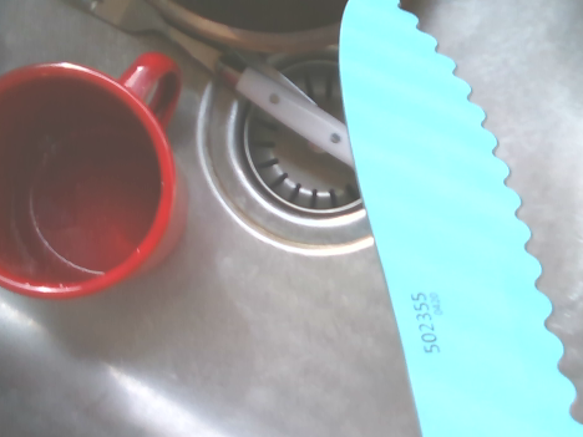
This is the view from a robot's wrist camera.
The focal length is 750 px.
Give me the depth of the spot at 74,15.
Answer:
~38.9 centimetres
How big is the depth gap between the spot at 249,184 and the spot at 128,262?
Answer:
~8.1 centimetres
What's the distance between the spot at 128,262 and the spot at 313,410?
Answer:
~12.3 centimetres
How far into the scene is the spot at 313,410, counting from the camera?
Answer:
~36.3 centimetres
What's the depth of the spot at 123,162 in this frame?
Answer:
~38.5 centimetres
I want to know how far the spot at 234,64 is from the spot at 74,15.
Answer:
~8.7 centimetres
